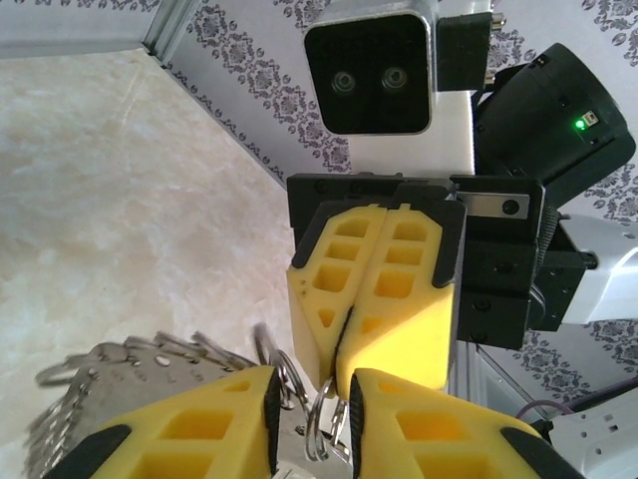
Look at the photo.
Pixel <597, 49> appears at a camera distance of 19.7 inches.
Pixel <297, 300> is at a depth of 4.6 inches.
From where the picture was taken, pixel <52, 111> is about 16.6 inches away.
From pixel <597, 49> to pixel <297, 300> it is 23.6 inches.
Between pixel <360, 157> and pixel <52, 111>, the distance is 16.0 inches.
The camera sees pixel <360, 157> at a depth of 6.8 inches.
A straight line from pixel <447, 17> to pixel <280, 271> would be 16.3 inches long.
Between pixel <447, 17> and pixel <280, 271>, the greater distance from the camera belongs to pixel <280, 271>.
